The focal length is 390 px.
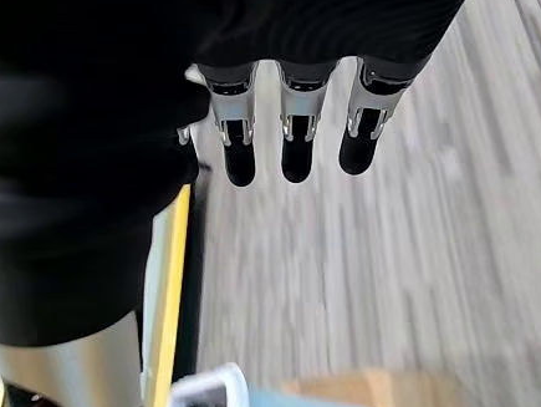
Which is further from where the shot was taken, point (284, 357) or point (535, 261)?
point (284, 357)

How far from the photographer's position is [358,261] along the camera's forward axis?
0.893m

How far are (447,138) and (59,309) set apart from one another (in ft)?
2.663

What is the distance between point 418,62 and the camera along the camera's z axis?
10.7 centimetres

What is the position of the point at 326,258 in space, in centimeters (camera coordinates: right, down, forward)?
(14.4, 14.1, 99.5)

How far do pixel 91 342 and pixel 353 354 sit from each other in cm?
86.3

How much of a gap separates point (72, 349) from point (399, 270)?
2.598 feet

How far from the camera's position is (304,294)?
1041 mm

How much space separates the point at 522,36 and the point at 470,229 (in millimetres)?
336

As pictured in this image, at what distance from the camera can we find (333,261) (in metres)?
0.966

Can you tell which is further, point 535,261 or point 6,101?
point 535,261

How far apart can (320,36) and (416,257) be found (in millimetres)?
747

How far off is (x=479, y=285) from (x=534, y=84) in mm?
336

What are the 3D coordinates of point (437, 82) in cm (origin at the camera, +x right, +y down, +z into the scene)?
(33.9, -24.3, 82.3)

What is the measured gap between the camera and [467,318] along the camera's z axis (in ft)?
2.105

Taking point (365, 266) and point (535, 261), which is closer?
point (535, 261)

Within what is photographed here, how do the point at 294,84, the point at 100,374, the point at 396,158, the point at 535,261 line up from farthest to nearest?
the point at 396,158, the point at 535,261, the point at 294,84, the point at 100,374

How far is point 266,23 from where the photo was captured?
7.9 cm

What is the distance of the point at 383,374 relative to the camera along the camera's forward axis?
0.610m

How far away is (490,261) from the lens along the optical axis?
63.2 centimetres

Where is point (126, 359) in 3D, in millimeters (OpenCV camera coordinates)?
(-28, 30, 74)

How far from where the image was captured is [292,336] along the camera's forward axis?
3.419 ft

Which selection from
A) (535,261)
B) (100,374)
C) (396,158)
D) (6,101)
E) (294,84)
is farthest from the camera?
(396,158)
